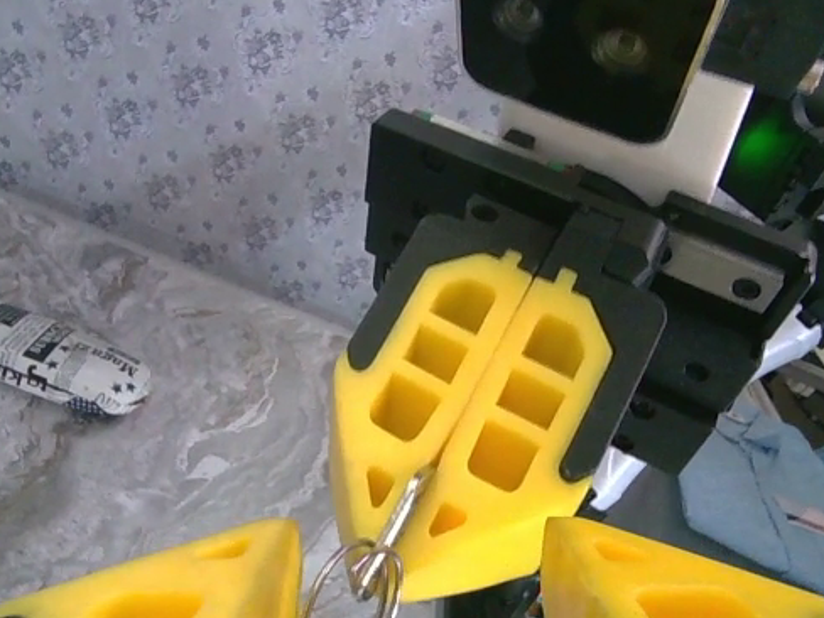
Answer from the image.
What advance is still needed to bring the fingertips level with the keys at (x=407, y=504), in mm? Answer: 17
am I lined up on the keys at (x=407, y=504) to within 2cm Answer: yes
